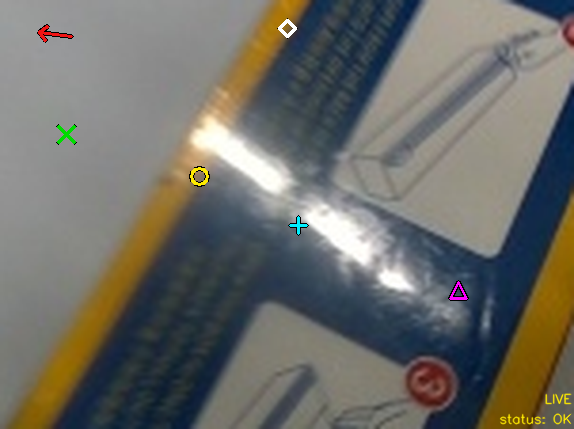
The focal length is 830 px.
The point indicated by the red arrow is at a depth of 0.175 m.
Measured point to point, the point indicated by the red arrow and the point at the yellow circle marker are 0.088 m apart.
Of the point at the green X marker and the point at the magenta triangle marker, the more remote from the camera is the point at the green X marker.
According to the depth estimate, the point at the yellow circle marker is 0.106 m from the camera.
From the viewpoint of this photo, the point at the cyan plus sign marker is 0.104 m away.
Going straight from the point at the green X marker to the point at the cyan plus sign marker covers 0.079 m.
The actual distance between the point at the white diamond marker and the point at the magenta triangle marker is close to 0.043 m.
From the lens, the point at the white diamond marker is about 0.116 m away.
